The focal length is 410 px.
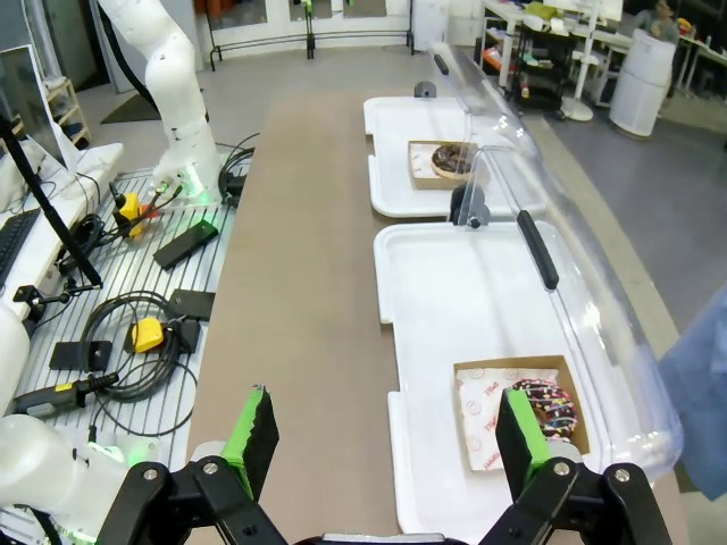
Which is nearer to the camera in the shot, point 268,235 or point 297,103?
point 268,235

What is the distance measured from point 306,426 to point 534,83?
10.469ft

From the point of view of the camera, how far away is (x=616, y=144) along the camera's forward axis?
2576 millimetres

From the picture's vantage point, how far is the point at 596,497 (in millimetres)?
81

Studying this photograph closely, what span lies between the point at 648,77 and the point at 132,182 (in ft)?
10.753

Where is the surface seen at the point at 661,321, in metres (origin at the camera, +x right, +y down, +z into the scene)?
(1.362, 0.184, 1.537)

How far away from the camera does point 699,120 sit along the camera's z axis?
301.7cm

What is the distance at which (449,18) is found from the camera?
349.5cm

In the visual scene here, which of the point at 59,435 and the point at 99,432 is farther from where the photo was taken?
the point at 99,432

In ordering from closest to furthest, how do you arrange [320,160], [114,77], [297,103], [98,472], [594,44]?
[98,472] < [320,160] < [297,103] < [594,44] < [114,77]

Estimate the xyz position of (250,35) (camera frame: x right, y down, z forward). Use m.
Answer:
(-1.166, -2.518, 3.581)

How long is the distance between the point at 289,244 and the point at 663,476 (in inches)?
25.20

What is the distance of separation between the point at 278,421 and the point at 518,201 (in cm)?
36.5

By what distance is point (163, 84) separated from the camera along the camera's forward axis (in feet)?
2.357

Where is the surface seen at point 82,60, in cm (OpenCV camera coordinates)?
(-322.6, -253.0, 341.4)

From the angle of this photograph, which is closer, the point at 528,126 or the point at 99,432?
the point at 99,432

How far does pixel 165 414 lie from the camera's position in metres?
0.605

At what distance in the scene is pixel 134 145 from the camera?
264.2 centimetres

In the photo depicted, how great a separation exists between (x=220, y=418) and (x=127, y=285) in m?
0.503

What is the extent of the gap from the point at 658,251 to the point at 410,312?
6.590 feet

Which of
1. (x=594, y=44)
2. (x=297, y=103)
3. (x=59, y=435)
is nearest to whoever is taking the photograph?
(x=59, y=435)

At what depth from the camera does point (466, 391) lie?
46.2 centimetres

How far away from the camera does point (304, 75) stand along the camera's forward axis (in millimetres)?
3217
